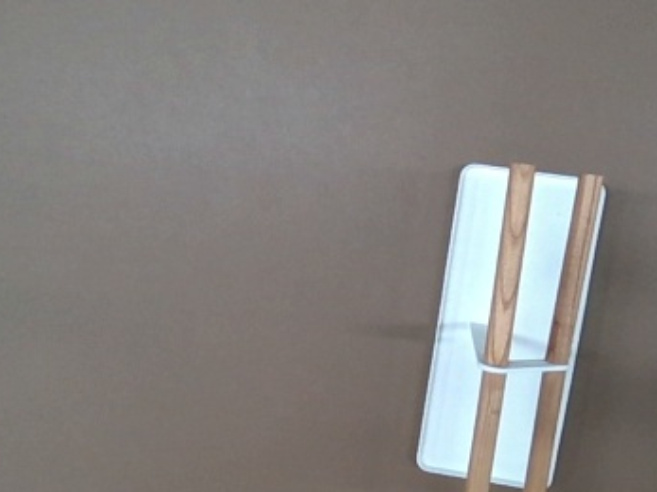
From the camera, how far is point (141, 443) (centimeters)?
60.6 centimeters

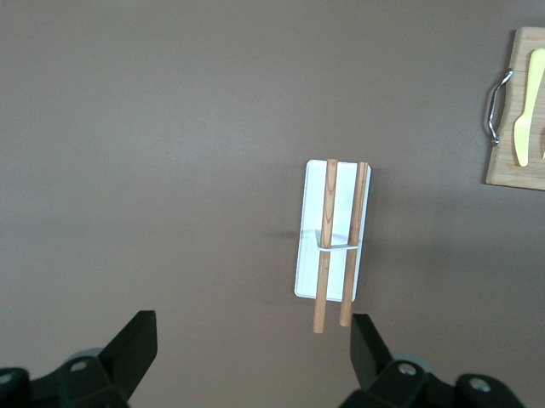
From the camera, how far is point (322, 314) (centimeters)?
46.3 centimeters

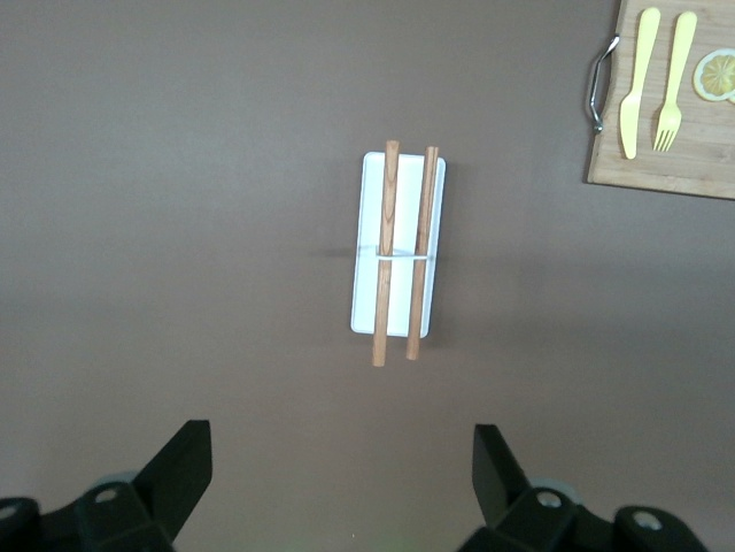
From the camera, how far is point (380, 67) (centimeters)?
56.2 centimeters

